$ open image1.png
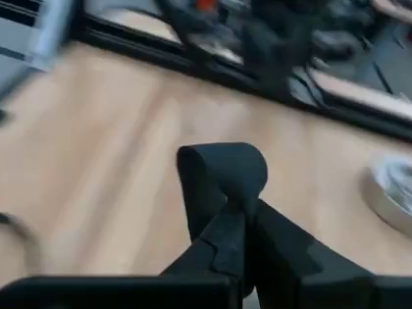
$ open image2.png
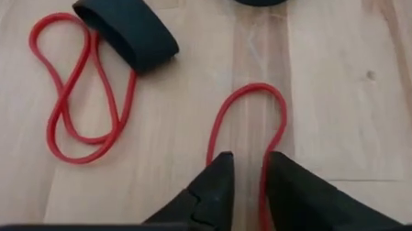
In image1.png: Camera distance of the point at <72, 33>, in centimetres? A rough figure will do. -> 48
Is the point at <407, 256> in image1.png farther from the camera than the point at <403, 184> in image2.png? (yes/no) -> Yes.
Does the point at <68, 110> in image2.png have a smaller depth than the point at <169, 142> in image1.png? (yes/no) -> Yes.
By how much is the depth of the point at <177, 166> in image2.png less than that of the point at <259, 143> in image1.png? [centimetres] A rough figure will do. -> 32
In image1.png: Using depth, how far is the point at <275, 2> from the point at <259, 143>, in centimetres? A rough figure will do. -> 18
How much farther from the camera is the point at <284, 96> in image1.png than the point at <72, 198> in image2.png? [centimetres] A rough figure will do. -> 40
